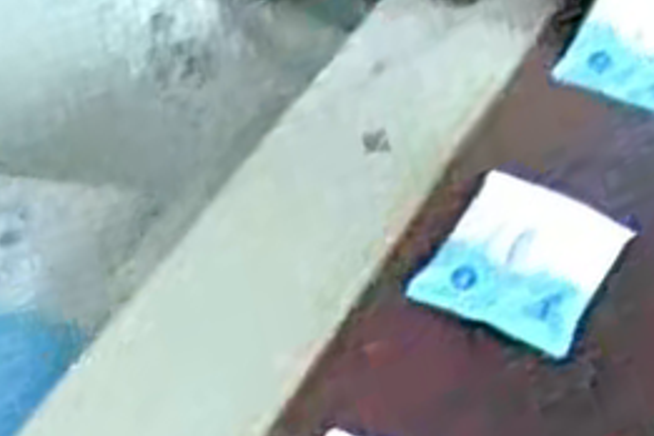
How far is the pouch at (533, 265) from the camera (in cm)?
102.5
